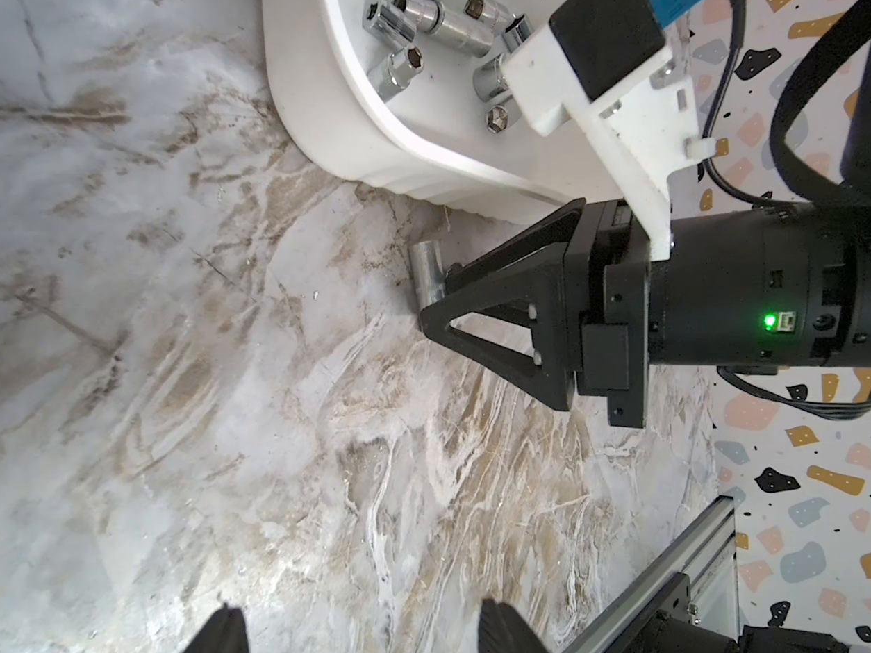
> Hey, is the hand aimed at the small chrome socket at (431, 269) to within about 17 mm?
No
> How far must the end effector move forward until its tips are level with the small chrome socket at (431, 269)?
About 187 mm.
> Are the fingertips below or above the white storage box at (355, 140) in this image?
The fingertips appear below the white storage box at (355, 140) in the image.
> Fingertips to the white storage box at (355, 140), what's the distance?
Distance is 161 mm.
